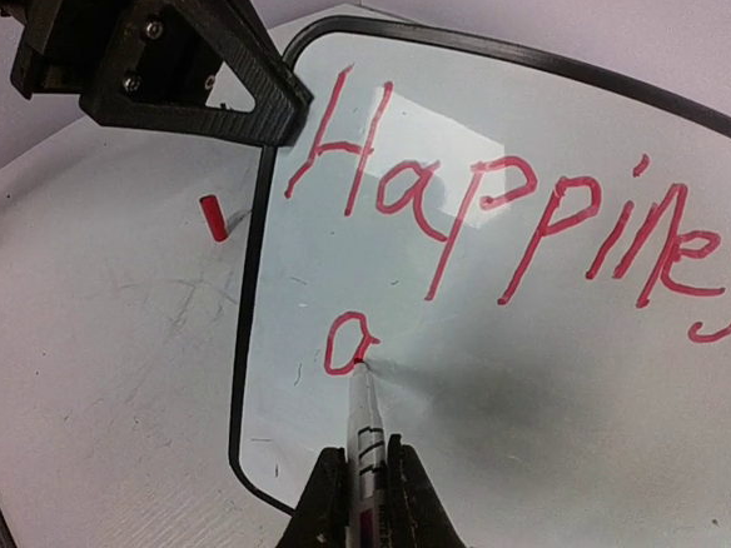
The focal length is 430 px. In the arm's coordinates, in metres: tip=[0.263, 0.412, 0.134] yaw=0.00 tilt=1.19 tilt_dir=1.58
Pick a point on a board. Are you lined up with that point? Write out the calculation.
Board: at (537, 373)
Where the gripper would land if lowered straight down: (370, 520)
Gap right in the picture ~ 0.050 m
Gap up in the picture ~ 0.028 m
Picture right, in the arm's axes = (cos(yaw), sin(yaw)) = (cos(0.00), sin(0.00)) = (1.000, 0.000)
Picture up, in the arm's axes = (-sin(yaw), cos(yaw)) = (0.000, 1.000)
Move = gap right * picture right + gap up * picture up = 0.050 * (1.000, 0.000) + 0.028 * (0.000, 1.000) = (0.050, 0.028) m
New position = tip + move = (0.263, 0.412) + (0.050, 0.028) = (0.313, 0.440) m
Length of the move = sqrt(0.050**2 + 0.028**2) = 0.057 m
Lined up (within 0.02 m)? 0.057 >= 0.02, so no
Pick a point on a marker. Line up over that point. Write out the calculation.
Marker: at (367, 429)
Where the gripper would land if lowered straight down: (370, 520)
Gap right in the picture ~ -0.002 m
Gap up in the picture ~ 0.008 m
Picture right, in the arm's axes = (cos(yaw), sin(yaw)) = (cos(0.00), sin(0.00)) = (1.000, 0.000)
Picture up, in the arm's axes = (-sin(yaw), cos(yaw)) = (0.000, 1.000)
Move = gap right * picture right + gap up * picture up = -0.002 * (1.000, 0.000) + 0.008 * (0.000, 1.000) = (-0.002, 0.008) m
New position = tip + move = (0.263, 0.412) + (-0.002, 0.008) = (0.261, 0.420) m
Length of the move = sqrt((-0.002)**2 + 0.008**2) = 0.008 m
Lined up before the move (within 0.02 m)? 0.008 < 0.02, so yes
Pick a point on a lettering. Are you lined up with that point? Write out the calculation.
Lettering: at (543, 225)
Where the gripper would land if lowered straight down: (370, 520)
Gap right in the picture ~ 0.047 m
Gap up in the picture ~ 0.055 m
Picture right, in the arm's axes = (cos(yaw), sin(yaw)) = (cos(0.00), sin(0.00)) = (1.000, 0.000)
Picture up, in the arm's axes = (-sin(yaw), cos(yaw)) = (0.000, 1.000)
Move = gap right * picture right + gap up * picture up = 0.047 * (1.000, 0.000) + 0.055 * (0.000, 1.000) = (0.047, 0.055) m
New position = tip + move = (0.263, 0.412) + (0.047, 0.055) = (0.310, 0.467) m
Length of the move = sqrt(0.047**2 + 0.055**2) = 0.072 m
Lined up (within 0.02 m)? 0.072 >= 0.02, so no
